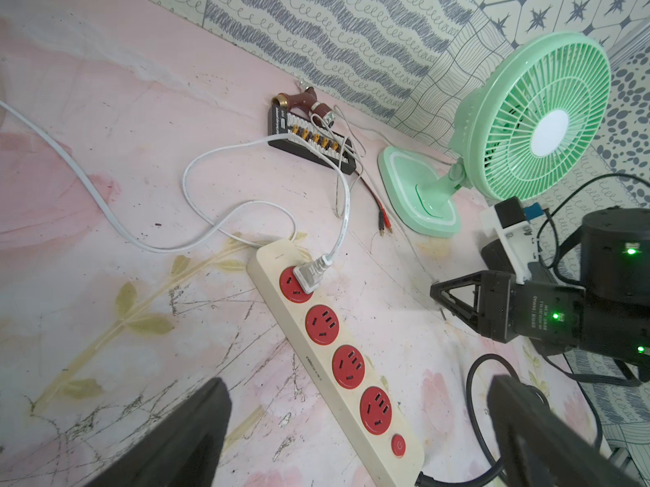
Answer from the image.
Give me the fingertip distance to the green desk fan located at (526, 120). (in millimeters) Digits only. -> 399
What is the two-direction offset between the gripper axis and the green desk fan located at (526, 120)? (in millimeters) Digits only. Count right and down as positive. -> (222, -53)
